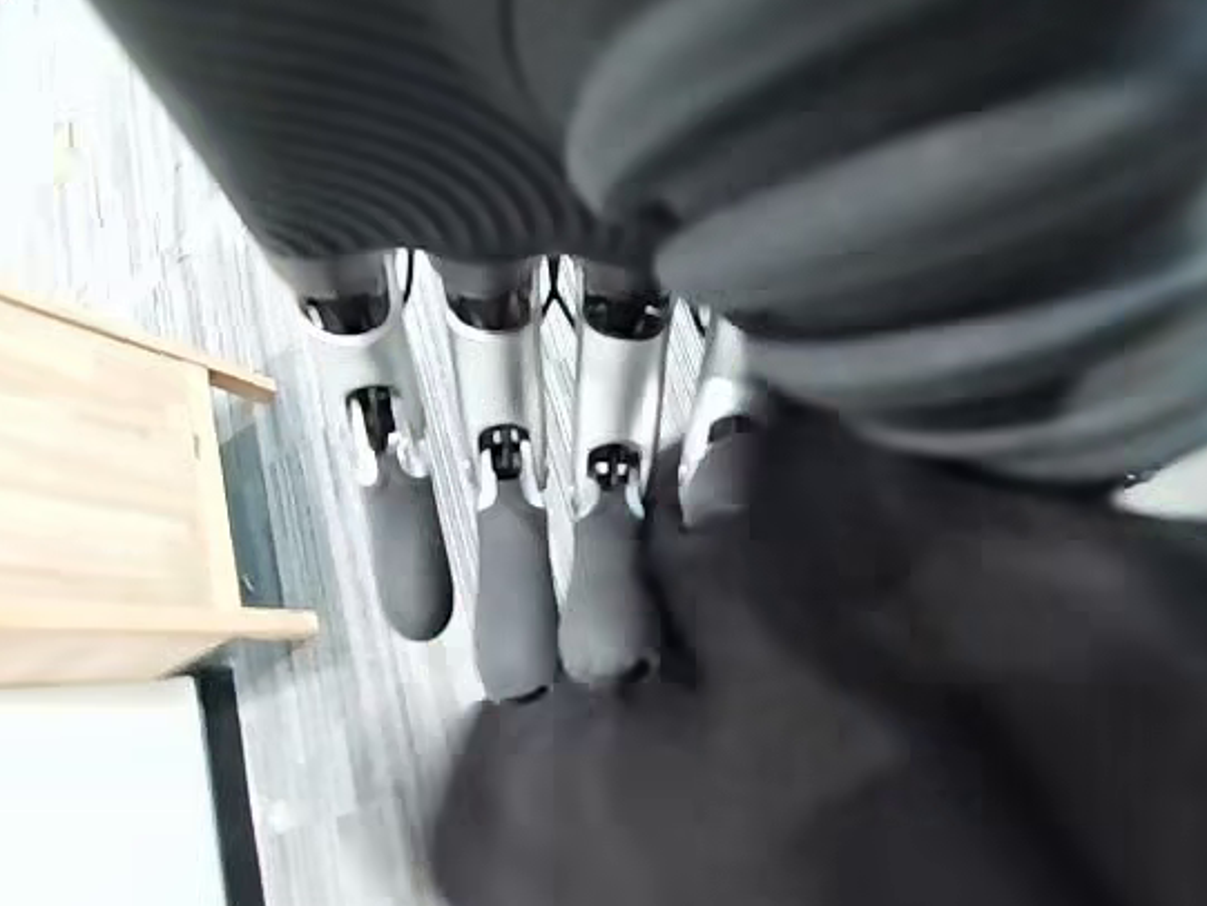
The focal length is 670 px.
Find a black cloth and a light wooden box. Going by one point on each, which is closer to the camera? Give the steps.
Black cloth: at (933, 782), depth ≈ 8.7 cm
Light wooden box: at (34, 527), depth ≈ 65.7 cm
Compare the depths: 8.7 < 65.7
Answer: black cloth
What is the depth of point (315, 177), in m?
0.072
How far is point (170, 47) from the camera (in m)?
0.060
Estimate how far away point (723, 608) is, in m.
0.110
